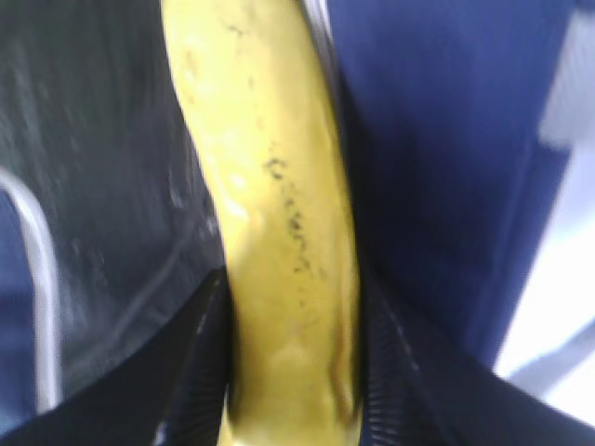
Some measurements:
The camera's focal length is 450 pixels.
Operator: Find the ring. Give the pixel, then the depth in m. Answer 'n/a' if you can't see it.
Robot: n/a
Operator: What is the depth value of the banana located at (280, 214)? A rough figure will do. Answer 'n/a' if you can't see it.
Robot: ~0.09 metres.
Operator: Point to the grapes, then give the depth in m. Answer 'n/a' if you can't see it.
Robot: n/a
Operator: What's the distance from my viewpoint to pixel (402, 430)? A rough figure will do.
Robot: ~0.08 metres.
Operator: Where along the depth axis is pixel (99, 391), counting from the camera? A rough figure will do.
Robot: ~0.07 metres.
